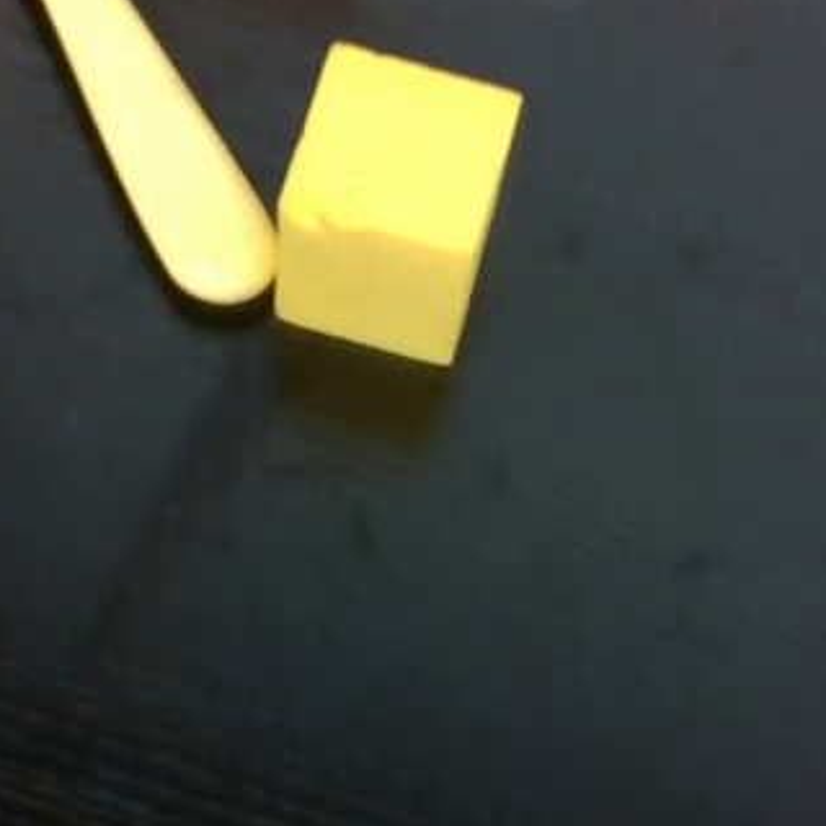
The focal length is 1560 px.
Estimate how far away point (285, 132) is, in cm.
31.6
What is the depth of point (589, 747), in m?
0.28
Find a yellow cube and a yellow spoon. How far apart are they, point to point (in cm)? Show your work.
Yellow cube: at (401, 153), depth ≈ 27.1 cm
Yellow spoon: at (207, 223), depth ≈ 30.0 cm
Gap in the image plane ≈ 3.7 cm
Depth gap = 30.0 − 27.1 = 2.9 cm
Straight-line distance = √(gap in the image plane² + depth gap²) = √(3.7² + 2.9²) = 4.7 cm
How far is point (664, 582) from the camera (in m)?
0.29
